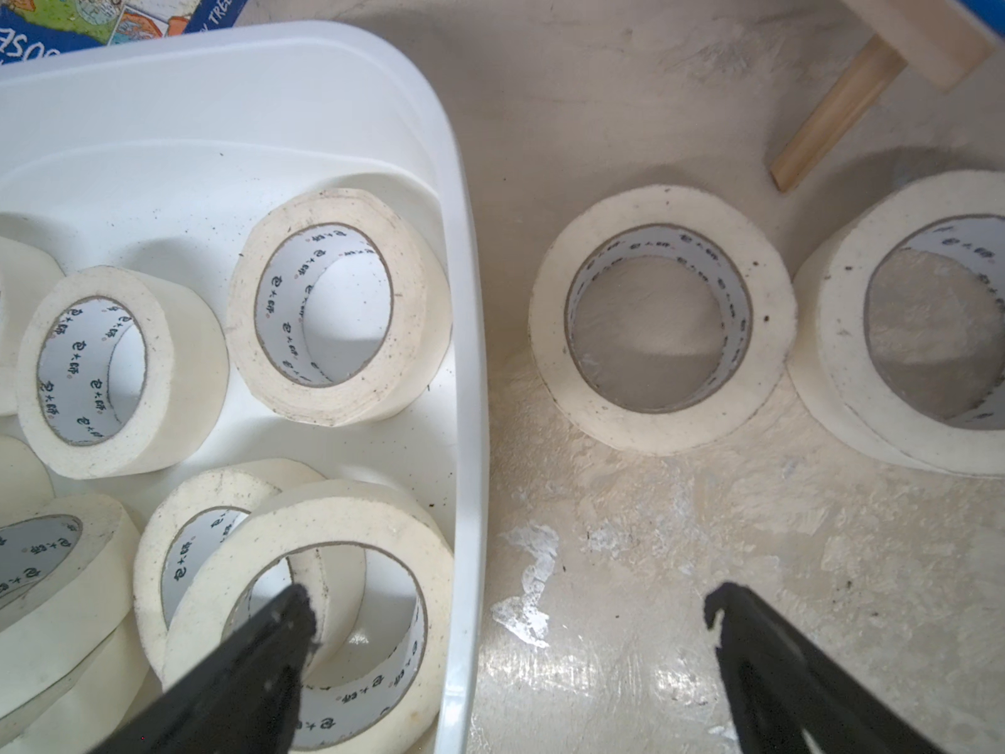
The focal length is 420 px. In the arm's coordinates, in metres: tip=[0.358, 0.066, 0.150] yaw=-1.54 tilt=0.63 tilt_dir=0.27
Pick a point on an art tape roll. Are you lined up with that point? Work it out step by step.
Art tape roll: at (989, 202)
Where the gripper would land if lowered straight down: (562, 515)
Error right in the picture ≈ 0.177 m
Error up in the picture ≈ 0.127 m
Picture right, in the arm's axes = (cos(yaw), sin(yaw)) = (cos(-1.54), sin(-1.54)) = (0.031, -1.000)
Picture up, in the arm's axes = (-sin(yaw), cos(yaw)) = (1.000, 0.031)
Move = error right * picture right + error up * picture up = 0.177 * (0.031, -1.000) + 0.127 * (1.000, 0.031) = (0.132, -0.173) m
Target = tip + move = (0.358, 0.066) + (0.132, -0.173) = (0.490, -0.107) m
Distance to move = sqrt(0.132^2 + (-0.173)^2) = 0.218 m
Lined up (within 0.02 m)? 0.218 >= 0.02, so no
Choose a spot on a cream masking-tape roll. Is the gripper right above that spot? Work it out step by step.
Cream masking-tape roll: at (105, 305)
Where the gripper would land if lowered straight down: (562, 515)
Error right in the picture ≈ -0.274 m
Error up in the picture ≈ 0.111 m
Picture right, in the arm's axes = (cos(yaw), sin(yaw)) = (cos(-1.54), sin(-1.54)) = (0.031, -1.000)
Picture up, in the arm's axes = (-sin(yaw), cos(yaw)) = (1.000, 0.031)
Move = error right * picture right + error up * picture up = -0.274 * (0.031, -1.000) + 0.111 * (1.000, 0.031) = (0.103, 0.277) m
Target = tip + move = (0.358, 0.066) + (0.103, 0.277) = (0.461, 0.343) m
Distance to move = sqrt(0.103^2 + 0.277^2) = 0.296 m
Lined up (within 0.02 m)? 0.296 >= 0.02, so no
